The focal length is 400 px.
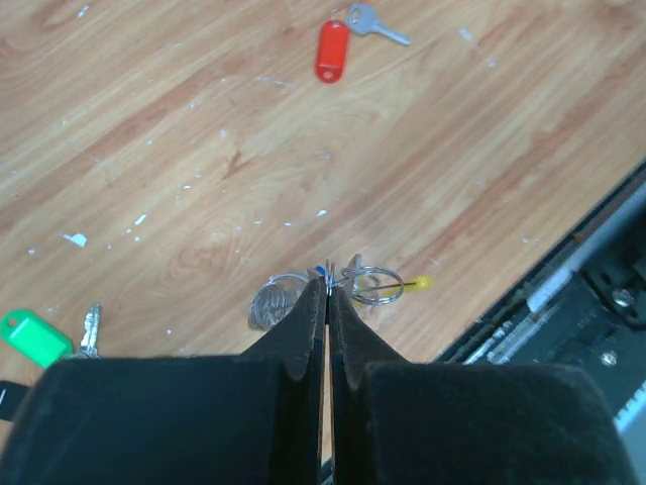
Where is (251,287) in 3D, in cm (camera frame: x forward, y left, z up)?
(27.6, 5.4, -2.9)

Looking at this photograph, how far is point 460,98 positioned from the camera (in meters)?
0.314

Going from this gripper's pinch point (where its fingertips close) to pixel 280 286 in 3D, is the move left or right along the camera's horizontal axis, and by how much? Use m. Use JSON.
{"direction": "left", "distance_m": 0.034}

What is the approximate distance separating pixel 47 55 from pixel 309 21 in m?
0.185

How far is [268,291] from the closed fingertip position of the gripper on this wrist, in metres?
0.135

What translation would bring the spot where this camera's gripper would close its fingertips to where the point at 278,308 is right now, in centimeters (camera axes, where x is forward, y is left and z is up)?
(12.8, 3.5, -2.5)

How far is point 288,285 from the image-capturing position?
0.280m

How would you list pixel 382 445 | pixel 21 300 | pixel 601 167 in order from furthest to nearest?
1. pixel 601 167
2. pixel 21 300
3. pixel 382 445

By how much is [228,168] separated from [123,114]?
0.081 metres

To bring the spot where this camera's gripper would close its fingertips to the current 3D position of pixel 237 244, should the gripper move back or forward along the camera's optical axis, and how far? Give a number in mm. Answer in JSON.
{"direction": "forward", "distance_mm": 128}

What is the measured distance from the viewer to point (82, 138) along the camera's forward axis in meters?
0.266

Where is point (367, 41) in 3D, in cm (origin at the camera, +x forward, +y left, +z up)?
(30.5, -3.0, 15.9)

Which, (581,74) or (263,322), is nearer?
(263,322)

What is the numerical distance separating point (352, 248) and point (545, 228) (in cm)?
16.1

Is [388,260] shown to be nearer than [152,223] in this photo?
No

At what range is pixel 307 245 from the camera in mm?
285

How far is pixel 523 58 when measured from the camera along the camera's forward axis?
0.327 m

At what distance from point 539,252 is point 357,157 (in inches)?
6.48

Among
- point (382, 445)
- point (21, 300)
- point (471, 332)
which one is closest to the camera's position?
point (382, 445)

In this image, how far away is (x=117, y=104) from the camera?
10.70 inches

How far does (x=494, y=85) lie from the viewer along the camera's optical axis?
0.320 m

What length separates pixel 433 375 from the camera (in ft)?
0.112

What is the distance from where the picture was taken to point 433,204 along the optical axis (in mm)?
302

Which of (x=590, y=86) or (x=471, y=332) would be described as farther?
(x=590, y=86)

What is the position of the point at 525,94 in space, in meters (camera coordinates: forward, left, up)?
(0.324, -0.163, 0.126)

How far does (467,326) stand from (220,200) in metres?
0.206

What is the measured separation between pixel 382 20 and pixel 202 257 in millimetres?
229
